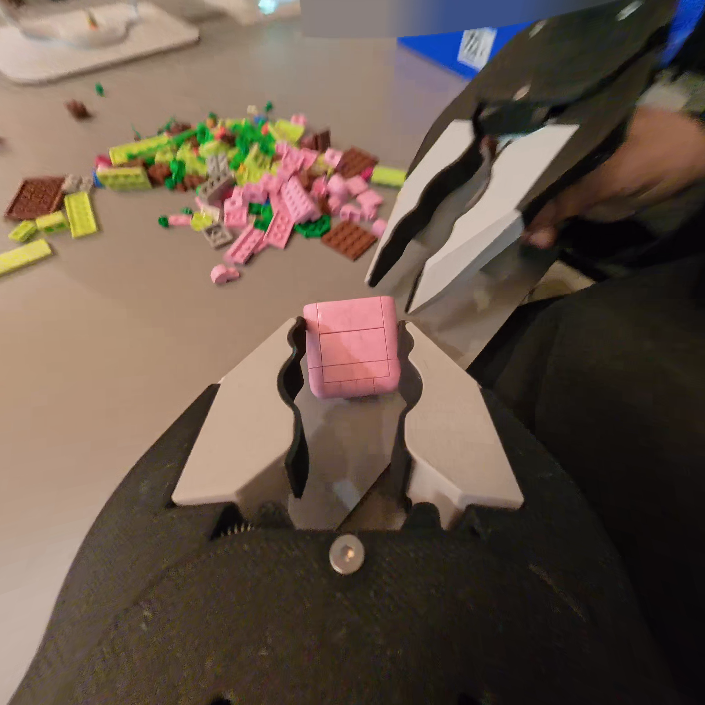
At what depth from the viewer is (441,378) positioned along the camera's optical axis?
97 mm

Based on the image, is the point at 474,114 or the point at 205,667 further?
the point at 474,114

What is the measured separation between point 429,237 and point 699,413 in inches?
5.87

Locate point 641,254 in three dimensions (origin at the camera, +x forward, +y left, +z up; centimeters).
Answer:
(20.6, -20.2, 6.8)

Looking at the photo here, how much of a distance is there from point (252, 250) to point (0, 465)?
175 mm

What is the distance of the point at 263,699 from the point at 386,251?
171 millimetres

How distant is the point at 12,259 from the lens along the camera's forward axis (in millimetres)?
198

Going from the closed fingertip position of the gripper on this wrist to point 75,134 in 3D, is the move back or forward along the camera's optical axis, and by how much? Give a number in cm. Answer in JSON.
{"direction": "forward", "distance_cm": 12.5}

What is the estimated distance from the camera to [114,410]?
15.8cm

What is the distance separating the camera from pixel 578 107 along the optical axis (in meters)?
0.127

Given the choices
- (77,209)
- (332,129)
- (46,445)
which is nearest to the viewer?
(46,445)

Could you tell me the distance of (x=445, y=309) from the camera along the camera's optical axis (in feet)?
0.665

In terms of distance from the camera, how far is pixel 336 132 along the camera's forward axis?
30.3 cm

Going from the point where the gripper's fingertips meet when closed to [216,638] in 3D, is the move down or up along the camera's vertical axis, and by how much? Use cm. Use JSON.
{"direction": "down", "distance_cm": 5.4}

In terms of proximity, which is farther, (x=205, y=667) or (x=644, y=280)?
(x=644, y=280)

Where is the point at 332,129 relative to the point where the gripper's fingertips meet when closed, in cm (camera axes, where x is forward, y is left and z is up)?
(15.2, 2.1, 21.5)

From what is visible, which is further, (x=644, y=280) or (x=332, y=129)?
(x=332, y=129)

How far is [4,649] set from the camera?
0.112 meters

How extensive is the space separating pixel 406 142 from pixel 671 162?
0.215 metres

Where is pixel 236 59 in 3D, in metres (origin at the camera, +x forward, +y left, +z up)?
(0.372, 0.146, 0.368)

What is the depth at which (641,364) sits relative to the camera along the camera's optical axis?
0.121m

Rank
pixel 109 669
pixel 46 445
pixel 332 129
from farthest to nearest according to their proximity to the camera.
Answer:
1. pixel 332 129
2. pixel 46 445
3. pixel 109 669

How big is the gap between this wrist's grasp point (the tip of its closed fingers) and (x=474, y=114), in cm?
13.6

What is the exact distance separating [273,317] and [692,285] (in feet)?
0.708

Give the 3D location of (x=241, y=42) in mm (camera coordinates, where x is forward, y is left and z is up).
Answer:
(398, 150, 418)

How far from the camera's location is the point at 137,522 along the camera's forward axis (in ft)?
0.191
